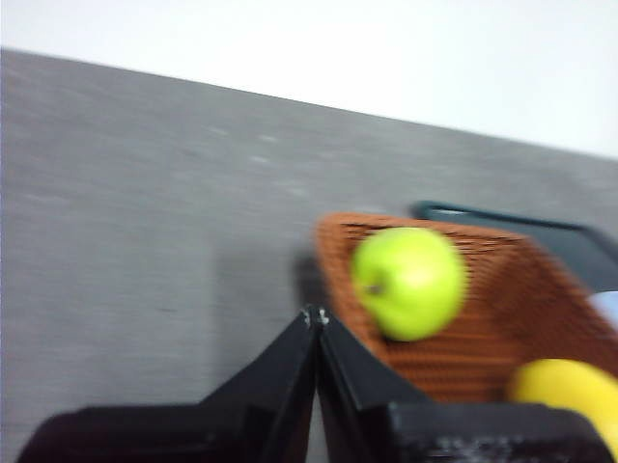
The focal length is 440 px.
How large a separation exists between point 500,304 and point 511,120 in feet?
2.12

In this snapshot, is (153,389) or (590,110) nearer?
(153,389)

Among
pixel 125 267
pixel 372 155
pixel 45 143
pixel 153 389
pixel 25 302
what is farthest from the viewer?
pixel 372 155

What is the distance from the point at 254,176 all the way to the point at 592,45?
0.73 meters

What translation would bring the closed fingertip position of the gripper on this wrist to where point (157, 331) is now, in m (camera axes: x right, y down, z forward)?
(-0.097, 0.034, 0.136)

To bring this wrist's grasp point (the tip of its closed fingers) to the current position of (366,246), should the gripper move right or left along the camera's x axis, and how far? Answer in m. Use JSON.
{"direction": "right", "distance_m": 0.032}

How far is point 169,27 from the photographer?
2.155 ft

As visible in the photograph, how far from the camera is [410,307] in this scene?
25.4 centimetres

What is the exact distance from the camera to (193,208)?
39.2 centimetres

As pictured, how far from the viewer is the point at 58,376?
0.23m

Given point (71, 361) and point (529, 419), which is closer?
point (529, 419)

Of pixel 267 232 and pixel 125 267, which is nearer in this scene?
pixel 125 267

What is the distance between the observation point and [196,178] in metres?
0.44

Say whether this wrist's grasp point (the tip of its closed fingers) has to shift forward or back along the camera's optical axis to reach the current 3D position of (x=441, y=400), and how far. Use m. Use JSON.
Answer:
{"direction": "forward", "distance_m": 0.130}

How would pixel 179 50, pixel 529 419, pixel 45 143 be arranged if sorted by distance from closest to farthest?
pixel 529 419, pixel 45 143, pixel 179 50

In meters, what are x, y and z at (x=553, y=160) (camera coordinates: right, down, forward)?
(0.461, -0.139, 0.857)

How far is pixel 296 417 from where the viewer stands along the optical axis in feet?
0.30

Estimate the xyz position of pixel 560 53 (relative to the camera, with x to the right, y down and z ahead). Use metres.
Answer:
(0.453, -0.332, 0.816)

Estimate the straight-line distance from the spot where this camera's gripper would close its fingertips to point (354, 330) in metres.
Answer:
0.09

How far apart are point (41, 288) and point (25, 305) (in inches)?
0.60

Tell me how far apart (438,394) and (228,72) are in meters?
0.61

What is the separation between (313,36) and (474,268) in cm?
51.0

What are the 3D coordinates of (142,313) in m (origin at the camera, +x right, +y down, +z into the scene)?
(-0.110, 0.052, 0.278)

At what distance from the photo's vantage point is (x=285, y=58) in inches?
28.38

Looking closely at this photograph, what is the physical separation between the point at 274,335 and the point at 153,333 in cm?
7.6

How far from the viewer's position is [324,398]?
0.11m

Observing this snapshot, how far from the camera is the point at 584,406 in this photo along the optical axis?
8.53 inches
